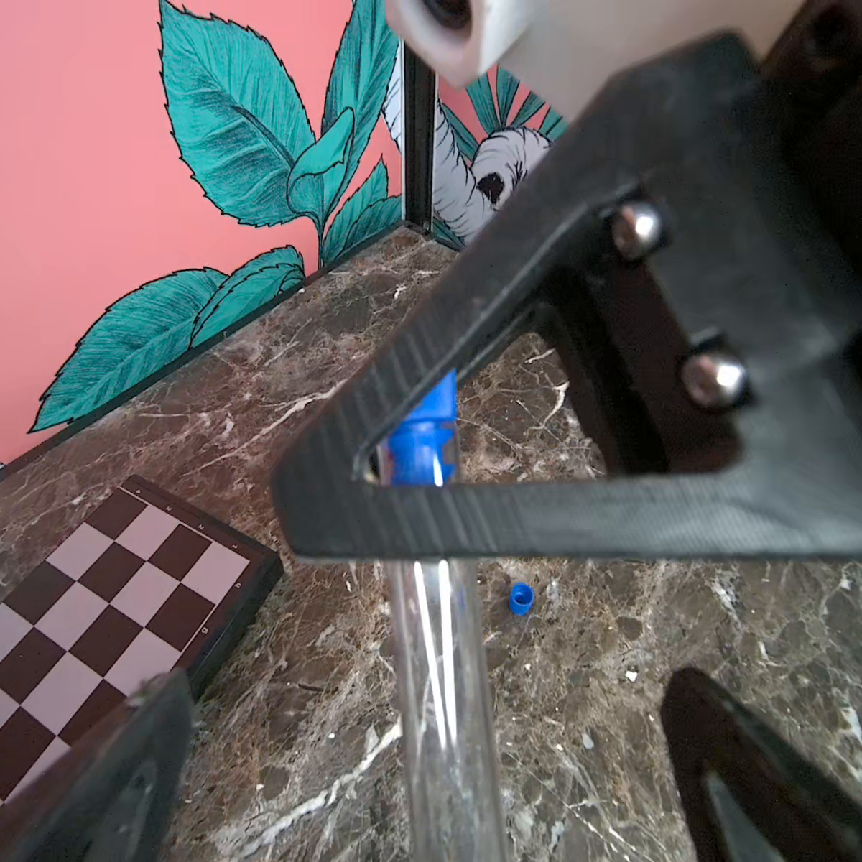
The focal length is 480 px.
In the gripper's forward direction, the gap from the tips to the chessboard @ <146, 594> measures 7.0 in.
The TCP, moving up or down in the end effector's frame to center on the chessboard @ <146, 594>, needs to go 6.2 in down.
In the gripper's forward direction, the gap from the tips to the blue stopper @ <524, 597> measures 7.5 in.
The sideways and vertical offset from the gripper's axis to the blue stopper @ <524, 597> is 3.0 in to the right and 6.9 in down.
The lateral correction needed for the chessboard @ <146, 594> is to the left.
